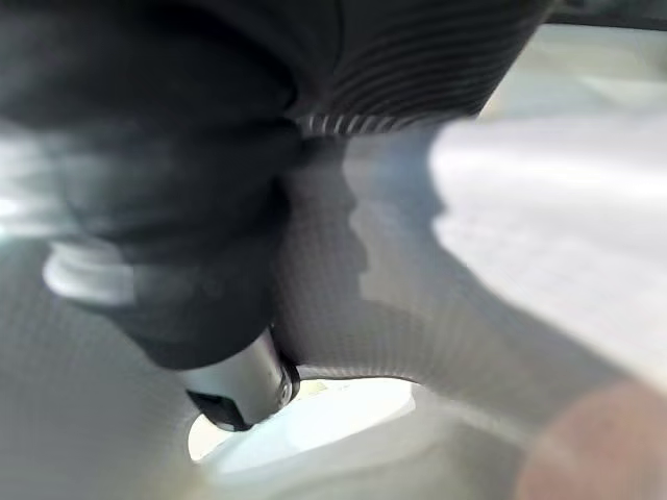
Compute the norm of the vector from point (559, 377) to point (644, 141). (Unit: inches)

1.8 inches

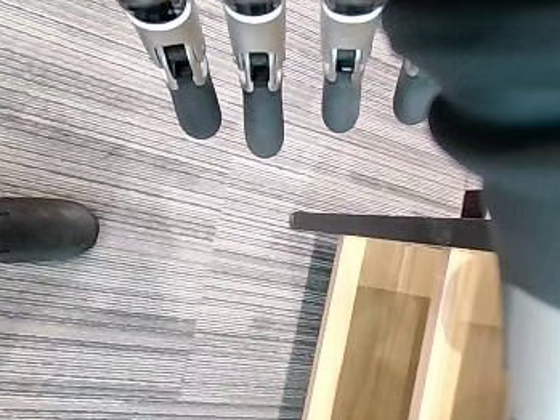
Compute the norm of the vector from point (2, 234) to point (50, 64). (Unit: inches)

7.4 inches

